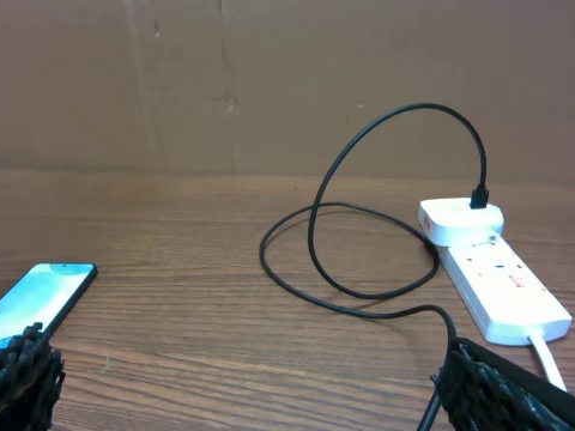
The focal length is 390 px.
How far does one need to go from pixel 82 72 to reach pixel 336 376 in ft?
1.92

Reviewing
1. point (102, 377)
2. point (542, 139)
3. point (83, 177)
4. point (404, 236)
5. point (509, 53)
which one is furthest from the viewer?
point (83, 177)

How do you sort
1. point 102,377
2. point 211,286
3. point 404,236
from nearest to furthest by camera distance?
1. point 102,377
2. point 211,286
3. point 404,236

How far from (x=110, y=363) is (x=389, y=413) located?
0.21 meters

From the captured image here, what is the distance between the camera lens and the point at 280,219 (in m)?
0.50

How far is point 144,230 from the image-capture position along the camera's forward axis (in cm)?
48.4

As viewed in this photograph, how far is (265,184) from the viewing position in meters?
0.59

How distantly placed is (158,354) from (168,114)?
413 millimetres

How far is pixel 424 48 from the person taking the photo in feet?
1.71

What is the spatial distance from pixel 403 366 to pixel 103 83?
1.904ft

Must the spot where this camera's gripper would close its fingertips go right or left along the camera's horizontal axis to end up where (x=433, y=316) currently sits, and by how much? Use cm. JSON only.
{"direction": "right", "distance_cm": 13.2}

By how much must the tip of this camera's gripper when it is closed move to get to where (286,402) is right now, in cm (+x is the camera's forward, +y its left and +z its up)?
(17.9, -0.7, -9.7)

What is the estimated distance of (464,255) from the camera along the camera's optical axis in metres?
0.38

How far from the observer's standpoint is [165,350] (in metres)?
0.31

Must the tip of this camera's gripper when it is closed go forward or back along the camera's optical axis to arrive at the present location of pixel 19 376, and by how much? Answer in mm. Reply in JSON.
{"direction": "back", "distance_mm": 21}

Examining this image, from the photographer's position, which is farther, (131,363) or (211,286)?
(211,286)

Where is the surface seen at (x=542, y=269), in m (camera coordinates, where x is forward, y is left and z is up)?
(0.401, -0.249, -0.054)

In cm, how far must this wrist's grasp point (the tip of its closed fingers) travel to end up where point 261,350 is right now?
23.2

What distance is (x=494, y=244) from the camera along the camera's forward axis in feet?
1.29

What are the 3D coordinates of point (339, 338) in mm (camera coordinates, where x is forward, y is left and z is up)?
(326, -42, -101)

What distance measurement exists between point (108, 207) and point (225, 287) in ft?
0.87

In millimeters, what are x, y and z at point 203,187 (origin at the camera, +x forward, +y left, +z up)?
(591, 131, 43)

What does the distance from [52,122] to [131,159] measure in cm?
15.3

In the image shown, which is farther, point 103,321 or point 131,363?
point 103,321

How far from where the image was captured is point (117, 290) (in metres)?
0.38

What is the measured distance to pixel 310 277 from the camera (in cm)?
39.6
